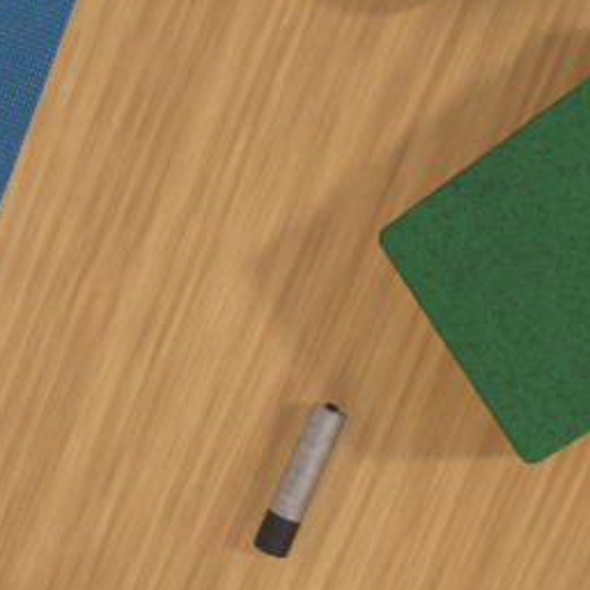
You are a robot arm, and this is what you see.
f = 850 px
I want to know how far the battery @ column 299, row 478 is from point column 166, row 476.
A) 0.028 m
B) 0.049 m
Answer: B
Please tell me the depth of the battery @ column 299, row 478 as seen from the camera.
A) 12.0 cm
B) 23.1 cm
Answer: B
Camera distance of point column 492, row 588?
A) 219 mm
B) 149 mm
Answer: A
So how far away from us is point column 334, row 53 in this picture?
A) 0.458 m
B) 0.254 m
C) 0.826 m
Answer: B
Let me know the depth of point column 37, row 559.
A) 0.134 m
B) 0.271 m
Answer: B
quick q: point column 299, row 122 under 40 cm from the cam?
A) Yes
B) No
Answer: A
